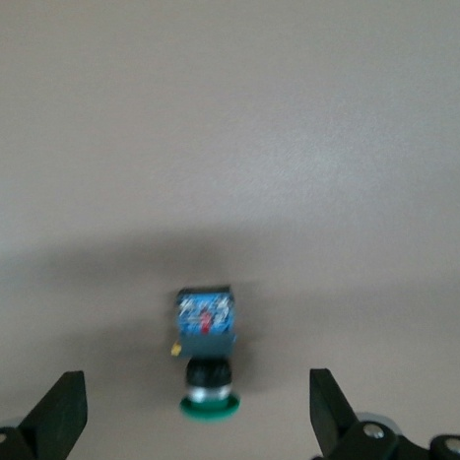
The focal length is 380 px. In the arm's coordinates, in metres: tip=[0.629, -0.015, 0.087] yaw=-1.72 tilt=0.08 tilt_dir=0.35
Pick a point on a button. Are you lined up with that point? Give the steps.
Button: pixel (205, 356)
Where the gripper would land: (208, 332)
Gap right in the image: about -0.003 m
Gap up in the image: about -0.016 m
Image right, in the arm's axes = (cos(yaw), sin(yaw)) = (cos(-1.72), sin(-1.72)) = (-0.149, -0.989)
Image up, in the arm's axes = (-sin(yaw), cos(yaw)) = (0.989, -0.149)
Move = gap right * image right + gap up * image up = -0.003 * (-0.149, -0.989) + (-0.016) * (0.989, -0.149) = (-0.015, 0.005) m
Goal = tip + move = (0.629, -0.015) + (-0.015, 0.005) = (0.614, -0.010) m
Distance to move = sqrt((-0.015)^2 + 0.005^2) = 0.016 m
Lined up (within 0.02 m)? 0.016 < 0.02, so yes
